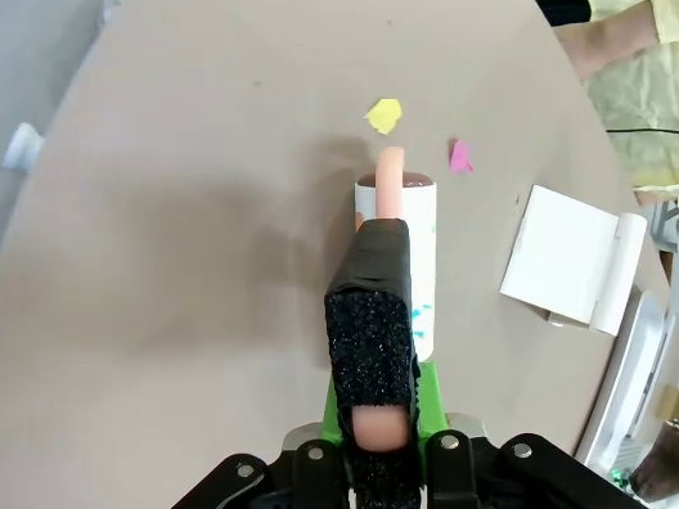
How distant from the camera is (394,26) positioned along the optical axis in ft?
0.833

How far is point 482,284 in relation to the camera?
1.172 ft

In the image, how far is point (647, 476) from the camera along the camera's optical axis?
64.7cm

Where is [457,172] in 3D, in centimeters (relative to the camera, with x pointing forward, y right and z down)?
(31.3, 8.1, -5.8)

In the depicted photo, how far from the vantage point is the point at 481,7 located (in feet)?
0.984

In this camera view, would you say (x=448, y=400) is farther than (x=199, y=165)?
Yes

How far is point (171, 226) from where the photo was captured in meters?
0.198

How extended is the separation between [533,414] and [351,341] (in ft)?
1.533

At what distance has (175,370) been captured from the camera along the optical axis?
8.23 inches

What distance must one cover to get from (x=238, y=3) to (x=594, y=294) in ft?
1.140

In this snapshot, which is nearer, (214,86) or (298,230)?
(214,86)

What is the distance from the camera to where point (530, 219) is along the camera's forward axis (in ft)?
1.241

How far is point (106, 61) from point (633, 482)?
959mm

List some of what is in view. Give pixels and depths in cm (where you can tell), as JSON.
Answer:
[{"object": "yellow scrap", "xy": [383, 115], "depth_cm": 26.2}, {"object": "lint roller", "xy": [425, 260]}, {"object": "pink scrap", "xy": [461, 158], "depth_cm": 31.3}]

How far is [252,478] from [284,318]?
0.150 m

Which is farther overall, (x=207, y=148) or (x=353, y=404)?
(x=207, y=148)

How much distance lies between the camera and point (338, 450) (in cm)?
10.7

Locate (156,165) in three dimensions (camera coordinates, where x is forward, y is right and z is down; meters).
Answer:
(0.188, -0.079, -0.039)
